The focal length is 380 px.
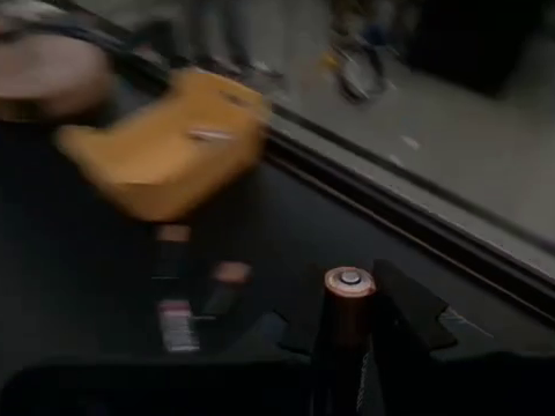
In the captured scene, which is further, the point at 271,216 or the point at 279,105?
the point at 279,105

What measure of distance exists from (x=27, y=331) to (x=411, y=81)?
7.440 ft

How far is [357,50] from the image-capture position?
2.27 m

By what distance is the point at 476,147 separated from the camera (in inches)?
69.56

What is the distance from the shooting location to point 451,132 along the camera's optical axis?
184.0 centimetres

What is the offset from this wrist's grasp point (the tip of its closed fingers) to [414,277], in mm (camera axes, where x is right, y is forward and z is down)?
(94, 191, 38)

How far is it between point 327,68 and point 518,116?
3.587 feet

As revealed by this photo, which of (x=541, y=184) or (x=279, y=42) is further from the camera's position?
(x=279, y=42)

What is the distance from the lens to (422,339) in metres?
0.06

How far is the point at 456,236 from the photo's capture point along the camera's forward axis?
0.31 meters

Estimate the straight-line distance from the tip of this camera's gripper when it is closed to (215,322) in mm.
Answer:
187

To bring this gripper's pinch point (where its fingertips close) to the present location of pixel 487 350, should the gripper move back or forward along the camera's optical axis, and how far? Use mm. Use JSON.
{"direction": "back", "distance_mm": 54}

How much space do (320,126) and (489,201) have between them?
841mm

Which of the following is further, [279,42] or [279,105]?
[279,42]

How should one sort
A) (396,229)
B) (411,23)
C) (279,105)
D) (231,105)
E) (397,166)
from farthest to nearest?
(411,23), (279,105), (397,166), (231,105), (396,229)

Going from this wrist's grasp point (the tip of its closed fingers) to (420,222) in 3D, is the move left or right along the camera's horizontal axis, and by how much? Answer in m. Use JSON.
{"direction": "right", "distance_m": 0.105}

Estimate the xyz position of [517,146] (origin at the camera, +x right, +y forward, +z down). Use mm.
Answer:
(1190, 1779, -307)

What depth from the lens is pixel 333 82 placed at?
6.971 feet

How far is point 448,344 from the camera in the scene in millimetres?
58

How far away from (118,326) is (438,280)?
0.24 metres

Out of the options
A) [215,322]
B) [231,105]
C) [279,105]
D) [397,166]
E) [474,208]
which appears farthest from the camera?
[279,105]

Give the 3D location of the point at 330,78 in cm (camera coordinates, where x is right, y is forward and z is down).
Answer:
(30.6, 215.2, -74.8)

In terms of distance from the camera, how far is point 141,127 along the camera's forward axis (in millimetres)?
370

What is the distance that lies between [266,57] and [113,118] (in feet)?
6.67

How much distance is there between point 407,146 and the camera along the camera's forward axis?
1759mm

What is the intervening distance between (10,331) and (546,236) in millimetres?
1694

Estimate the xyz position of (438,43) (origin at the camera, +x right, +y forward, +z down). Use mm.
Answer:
(895, 2021, -913)
